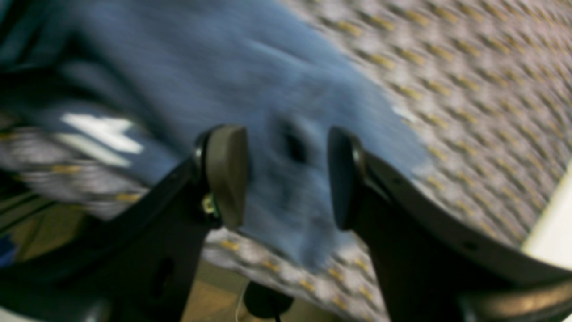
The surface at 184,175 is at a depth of 3 in.
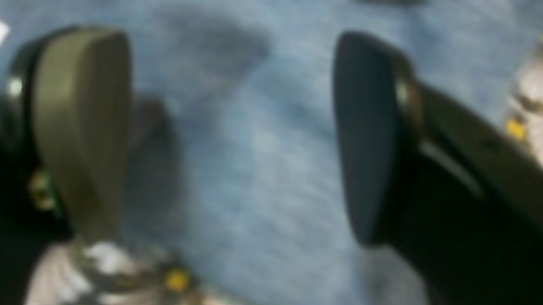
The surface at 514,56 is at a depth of 7 in.
